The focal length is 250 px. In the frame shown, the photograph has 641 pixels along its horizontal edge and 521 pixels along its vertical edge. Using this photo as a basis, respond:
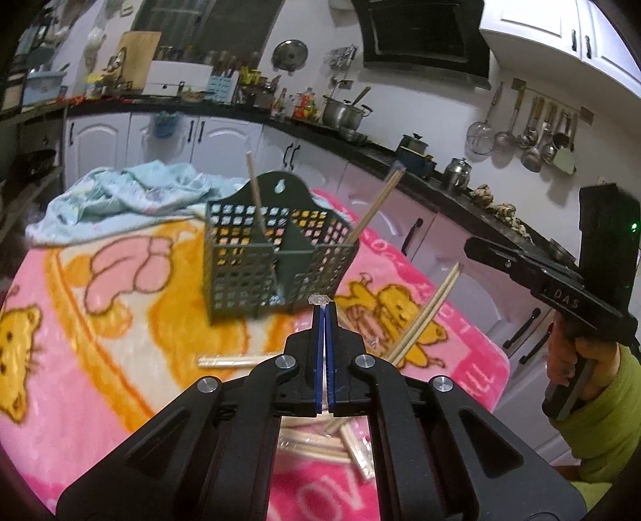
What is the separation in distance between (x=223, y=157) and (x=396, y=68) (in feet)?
3.910

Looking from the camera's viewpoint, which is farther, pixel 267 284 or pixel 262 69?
pixel 262 69

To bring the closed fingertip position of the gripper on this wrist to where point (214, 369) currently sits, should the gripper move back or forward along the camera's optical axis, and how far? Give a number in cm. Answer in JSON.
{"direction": "forward", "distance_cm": 8.1}

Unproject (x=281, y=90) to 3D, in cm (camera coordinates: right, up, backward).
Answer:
(-31.6, 132.6, -165.1)

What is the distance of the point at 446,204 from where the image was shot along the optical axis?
54.4 centimetres

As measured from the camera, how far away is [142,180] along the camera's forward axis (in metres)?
0.409

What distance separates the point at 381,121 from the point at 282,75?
989 millimetres

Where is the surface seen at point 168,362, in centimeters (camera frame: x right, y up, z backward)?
(-15.1, -10.7, -19.4)

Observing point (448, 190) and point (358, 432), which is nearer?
point (358, 432)

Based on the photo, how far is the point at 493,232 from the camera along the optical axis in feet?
1.471

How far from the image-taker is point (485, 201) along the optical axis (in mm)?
771

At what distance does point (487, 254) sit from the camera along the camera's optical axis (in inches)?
6.19

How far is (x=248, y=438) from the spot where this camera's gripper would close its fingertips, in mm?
87

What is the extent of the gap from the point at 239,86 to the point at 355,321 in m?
1.910

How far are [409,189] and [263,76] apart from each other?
1.638 metres

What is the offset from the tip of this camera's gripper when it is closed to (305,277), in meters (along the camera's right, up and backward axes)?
(-0.018, 0.008, -0.159)

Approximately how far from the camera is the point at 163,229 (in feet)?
1.200

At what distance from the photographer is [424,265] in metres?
0.627

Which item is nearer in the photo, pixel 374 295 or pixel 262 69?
pixel 374 295

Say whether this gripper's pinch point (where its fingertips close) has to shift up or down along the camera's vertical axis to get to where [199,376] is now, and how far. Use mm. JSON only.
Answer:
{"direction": "down", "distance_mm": 82}

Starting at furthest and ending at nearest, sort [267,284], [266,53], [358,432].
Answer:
1. [266,53]
2. [267,284]
3. [358,432]

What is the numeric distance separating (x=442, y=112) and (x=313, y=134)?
696mm

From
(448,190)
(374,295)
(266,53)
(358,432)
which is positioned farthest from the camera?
(266,53)

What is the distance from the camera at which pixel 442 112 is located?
1004mm

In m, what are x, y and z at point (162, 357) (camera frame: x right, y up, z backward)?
(-0.159, -0.103, -0.196)

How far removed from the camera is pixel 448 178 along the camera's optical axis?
2.700ft

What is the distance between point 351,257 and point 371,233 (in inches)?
14.08
